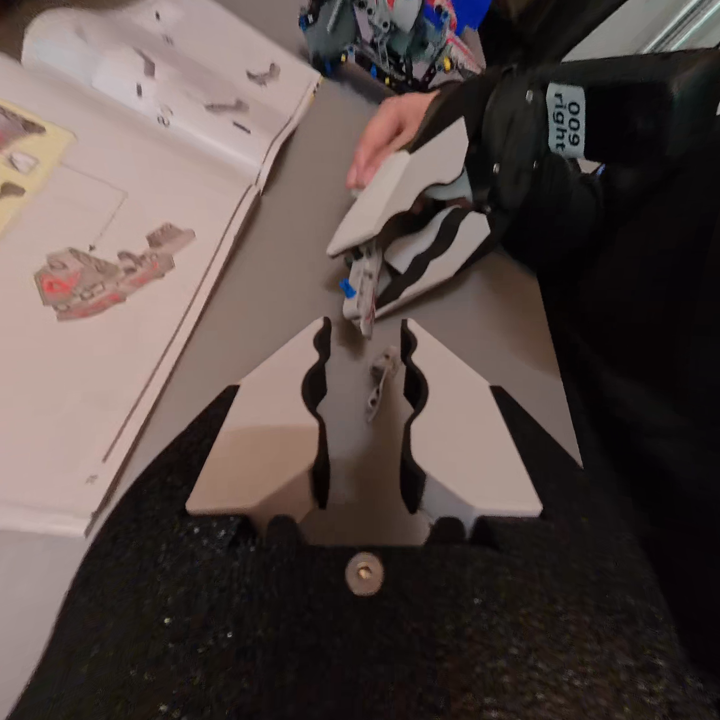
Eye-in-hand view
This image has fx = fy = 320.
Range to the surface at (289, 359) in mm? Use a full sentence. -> The estimated depth of the surface at (289, 359) from the camera is 106 millimetres.
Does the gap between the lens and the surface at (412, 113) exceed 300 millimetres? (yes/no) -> No.
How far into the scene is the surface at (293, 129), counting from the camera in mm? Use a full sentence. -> The camera's distance to the surface at (293, 129) comes out to 252 millimetres.
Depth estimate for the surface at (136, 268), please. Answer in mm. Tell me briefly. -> The depth of the surface at (136, 268) is 153 millimetres.
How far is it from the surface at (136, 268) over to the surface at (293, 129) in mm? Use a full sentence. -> The surface at (136, 268) and the surface at (293, 129) are 180 millimetres apart.
